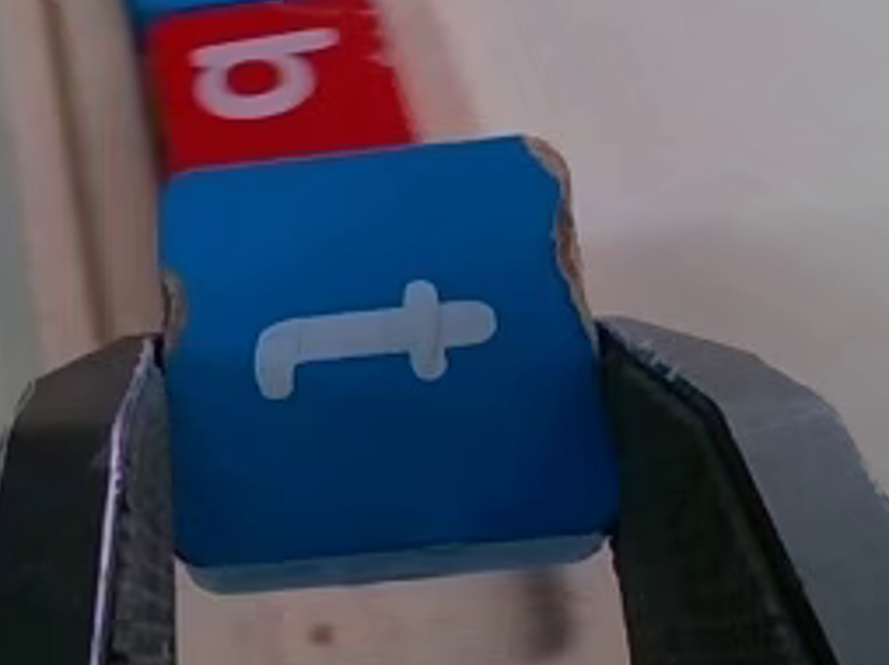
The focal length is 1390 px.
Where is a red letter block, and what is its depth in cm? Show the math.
Position in the image: (257, 82)
Edges: (153, 95), (389, 65)
Size in the image = sqrt((389 - 153)^2 + (95 - 65)^2) = 238 px
Real size ≈ 3.1 cm
Distance = focal length * real size / size in the image = 1390 * 3.1 / 238 = 18.1 cm
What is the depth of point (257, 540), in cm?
9.5
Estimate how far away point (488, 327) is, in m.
0.098
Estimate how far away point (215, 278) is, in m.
0.104
